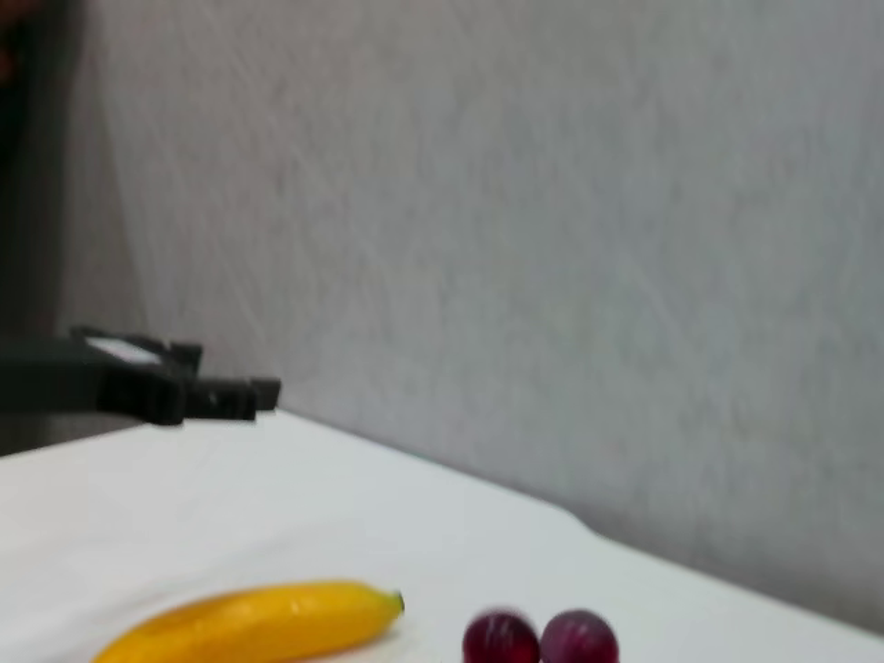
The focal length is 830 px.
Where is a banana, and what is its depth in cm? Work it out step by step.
Location: (256, 622)
Edges: (124, 632), (399, 616)
Size in pixels = sqrt((399 - 124)**2 + (632 - 616)**2) = 275 px
Actual size ~ 14.4 cm
Distance from the camera = focal length * actual size / size in pixels = 830 * 14.4 / 275 = 43.5 cm
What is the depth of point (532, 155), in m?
0.657
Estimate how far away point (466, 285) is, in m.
0.720
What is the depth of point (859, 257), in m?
0.519
